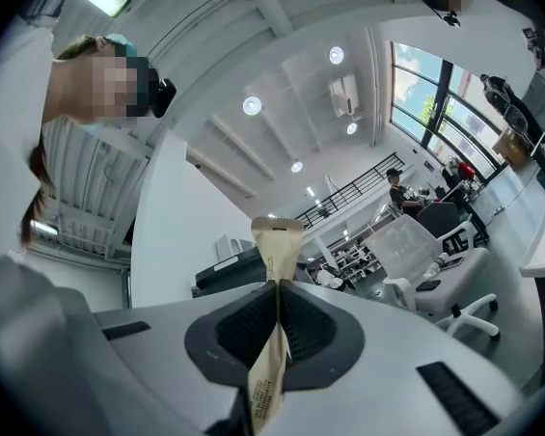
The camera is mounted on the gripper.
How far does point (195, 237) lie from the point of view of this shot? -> about 1964mm
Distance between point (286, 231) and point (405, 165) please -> about 6855mm
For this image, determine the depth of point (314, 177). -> about 5920mm
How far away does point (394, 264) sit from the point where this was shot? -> about 760mm
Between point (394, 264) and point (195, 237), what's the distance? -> about 2246mm
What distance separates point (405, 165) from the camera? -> about 4189mm
